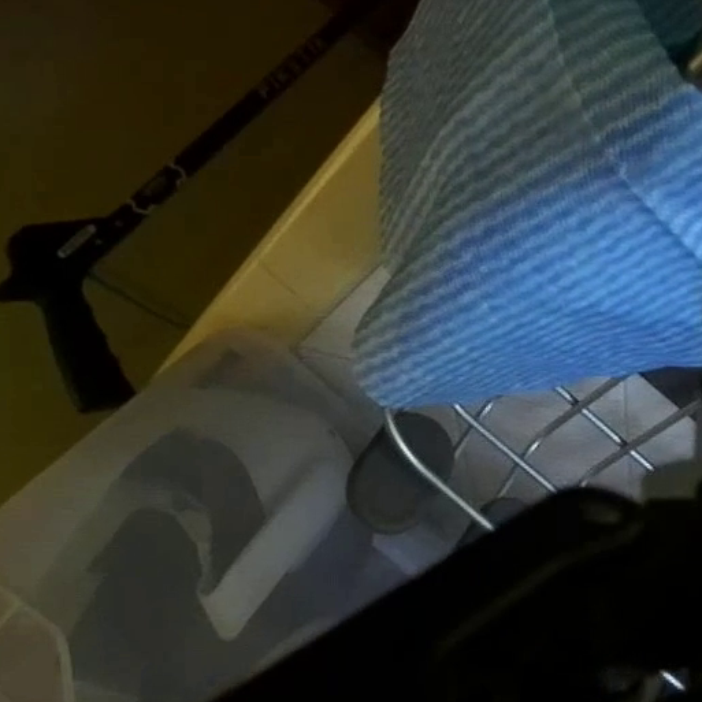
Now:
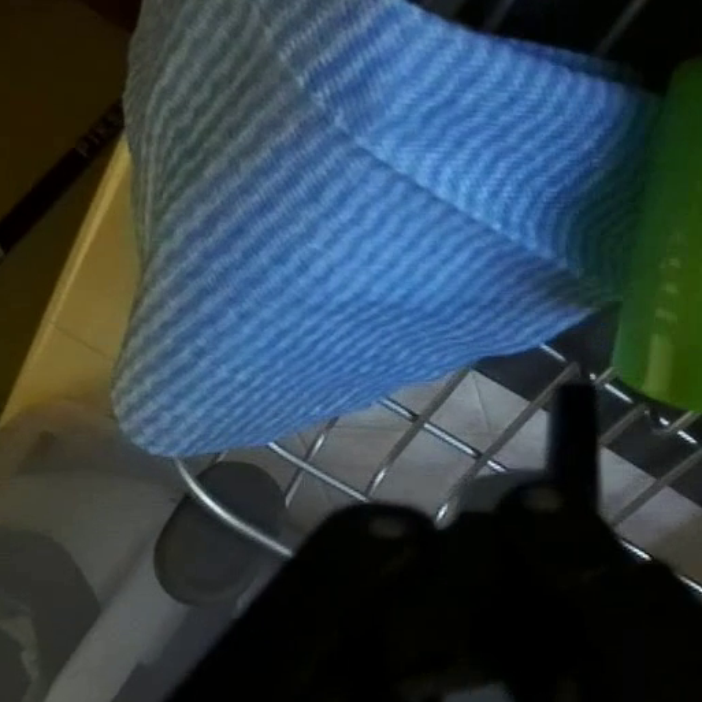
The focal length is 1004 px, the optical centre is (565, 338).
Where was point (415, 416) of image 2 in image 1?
[576, 401]
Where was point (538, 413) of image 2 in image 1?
[685, 419]
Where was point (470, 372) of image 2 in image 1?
[635, 375]
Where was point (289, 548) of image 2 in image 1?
[460, 496]
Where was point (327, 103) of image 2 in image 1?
[616, 157]
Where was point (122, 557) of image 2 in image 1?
[286, 473]
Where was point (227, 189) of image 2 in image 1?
[507, 207]
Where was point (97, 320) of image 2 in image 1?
[299, 267]
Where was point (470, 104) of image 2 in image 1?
out of view
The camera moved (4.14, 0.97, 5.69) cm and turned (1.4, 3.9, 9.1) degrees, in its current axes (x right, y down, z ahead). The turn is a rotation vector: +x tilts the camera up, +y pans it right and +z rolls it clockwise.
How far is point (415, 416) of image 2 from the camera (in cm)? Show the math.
Match in image 1: (576, 401)
Lens distortion: small
With the camera's turn undone = (576, 401) rotated by (-1.4, -3.9, -9.1) degrees = (520, 429)
Parallax in x = 520 - 415 = 105 px
Pixels from centre = 520 - 565 = -45 px
Depth = (focal length * move right - pixels from centre * move ahead) / parallax = (1004 * 4.14 - (-45) * 5.69) / 105 = (4156.56 - (-256.05)) / 105 = 4412.61 / 105 = 42.0 cm
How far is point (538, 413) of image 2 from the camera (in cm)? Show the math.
Match in image 1: (685, 419)
Lens distortion: small
With the camera's turn undone = (685, 419) rotated by (-1.4, -3.9, -9.1) degrees = (630, 429)
Parallax in x = 630 - 538 = 92 px
Pixels from centre = 630 - 565 = 65 px
Depth = (focal length * move right - pixels from centre * move ahead) / parallax = (1004 * 4.14 - 65 * 5.69) / 92 = (4156.56 - 369.85) / 92 = 3786.71 / 92 = 41.2 cm
